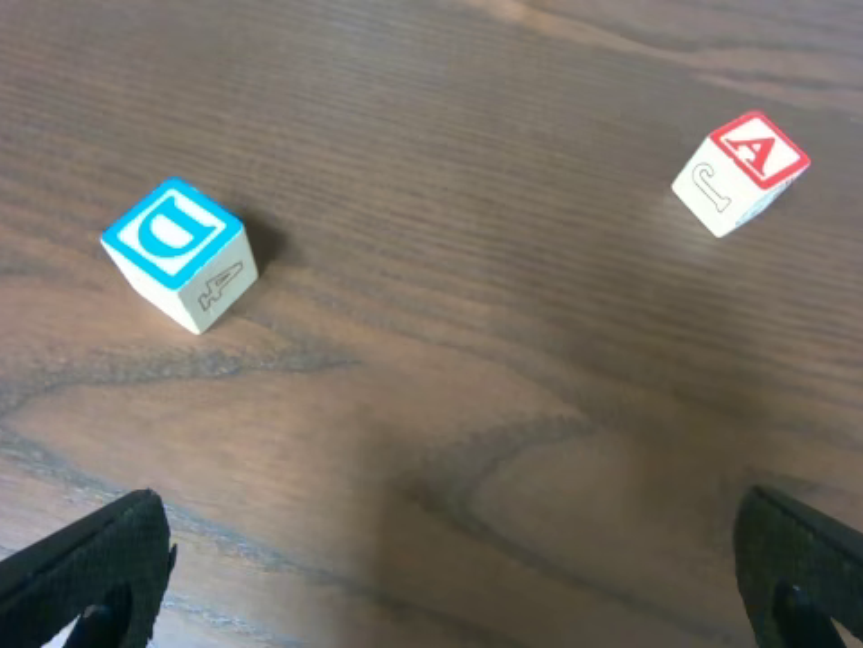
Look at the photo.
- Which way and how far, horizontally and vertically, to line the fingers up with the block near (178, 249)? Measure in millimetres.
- left 75 mm, up 21 mm
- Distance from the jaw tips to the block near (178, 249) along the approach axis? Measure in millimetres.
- about 86 mm
